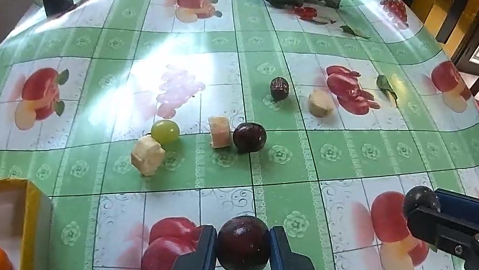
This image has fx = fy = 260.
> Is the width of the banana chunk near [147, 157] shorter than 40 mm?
yes
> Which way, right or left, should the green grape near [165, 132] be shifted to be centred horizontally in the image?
right
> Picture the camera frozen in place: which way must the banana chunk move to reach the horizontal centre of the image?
right
